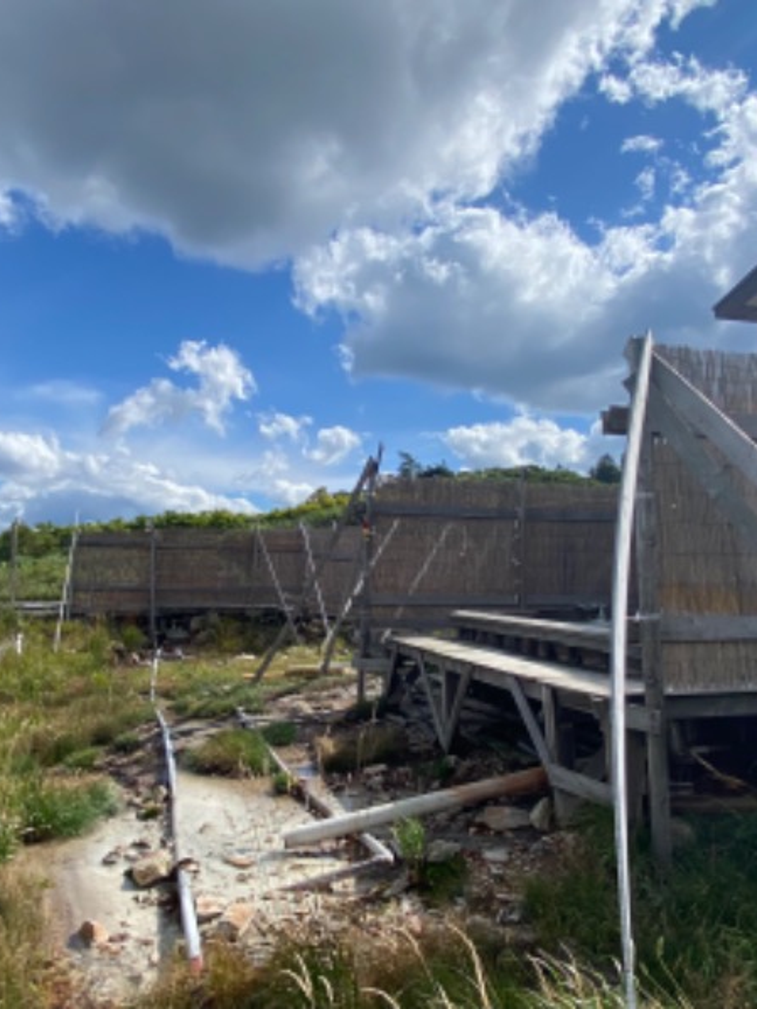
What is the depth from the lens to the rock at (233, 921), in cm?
346.9
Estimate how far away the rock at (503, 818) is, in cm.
459.8
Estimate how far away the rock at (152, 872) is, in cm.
414.5
